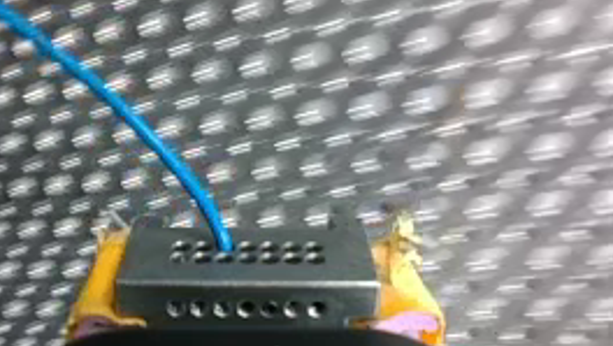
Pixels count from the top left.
1. Tell me how far into the scene point (416, 8) sits, measured from the camera.
A: 136 millimeters
B: 249 millimeters
B
2. Going by depth from the camera, is the grey connector located at (242, 272) the nearer one relative to point (588, 316)?
A: Yes
B: No
A
3. checking depth order, point (507, 112) or point (5, 40) nearer the camera?
A: point (507, 112)
B: point (5, 40)
A
4. Please determine how far apart the grey connector located at (242, 272) and point (588, 316) are.
A: 75 millimeters
B: 190 millimeters
C: 47 millimeters
D: 119 millimeters
B
